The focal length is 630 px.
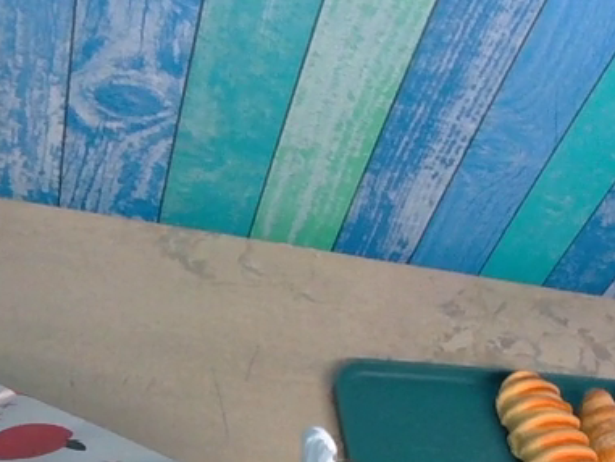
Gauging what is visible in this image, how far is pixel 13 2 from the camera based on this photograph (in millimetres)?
507

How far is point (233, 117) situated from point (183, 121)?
1.79 inches

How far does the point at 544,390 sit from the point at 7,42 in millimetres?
539

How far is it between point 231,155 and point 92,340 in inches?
8.67

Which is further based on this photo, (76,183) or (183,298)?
(76,183)

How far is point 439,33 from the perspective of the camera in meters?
0.57

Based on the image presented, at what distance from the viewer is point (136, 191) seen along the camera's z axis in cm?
62.4

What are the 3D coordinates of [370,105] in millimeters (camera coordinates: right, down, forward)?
(60, -117, 602)

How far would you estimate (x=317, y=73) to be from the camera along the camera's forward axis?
0.58 meters

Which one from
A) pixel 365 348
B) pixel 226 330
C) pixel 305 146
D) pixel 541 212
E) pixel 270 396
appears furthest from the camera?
pixel 541 212

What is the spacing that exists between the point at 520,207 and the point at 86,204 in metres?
0.46

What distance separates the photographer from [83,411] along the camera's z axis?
44.3 centimetres

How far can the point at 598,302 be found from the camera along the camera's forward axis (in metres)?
0.76

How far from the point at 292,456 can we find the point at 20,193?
36.2 cm

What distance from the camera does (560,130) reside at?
2.113 ft

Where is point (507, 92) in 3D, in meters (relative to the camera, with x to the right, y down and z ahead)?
(0.193, -0.132, 0.611)

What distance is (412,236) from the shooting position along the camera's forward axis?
0.70 metres

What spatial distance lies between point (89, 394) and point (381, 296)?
0.30 metres

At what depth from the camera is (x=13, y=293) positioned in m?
0.51

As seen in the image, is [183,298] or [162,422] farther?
[183,298]

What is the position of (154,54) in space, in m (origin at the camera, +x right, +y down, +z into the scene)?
(-0.129, -0.148, 0.547)

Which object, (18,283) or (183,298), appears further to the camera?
(183,298)

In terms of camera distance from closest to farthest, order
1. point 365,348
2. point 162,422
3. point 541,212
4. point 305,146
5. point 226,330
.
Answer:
point 162,422 < point 226,330 < point 365,348 < point 305,146 < point 541,212
